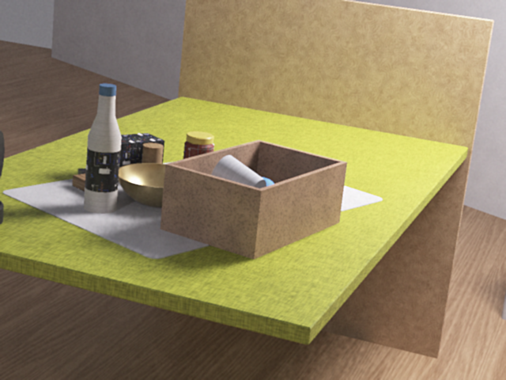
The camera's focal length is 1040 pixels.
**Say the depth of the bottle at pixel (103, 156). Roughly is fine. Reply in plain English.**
Somewhere near 187 cm.

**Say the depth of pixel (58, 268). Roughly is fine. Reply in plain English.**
Somewhere near 163 cm.

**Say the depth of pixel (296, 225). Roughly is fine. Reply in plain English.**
Somewhere near 185 cm.

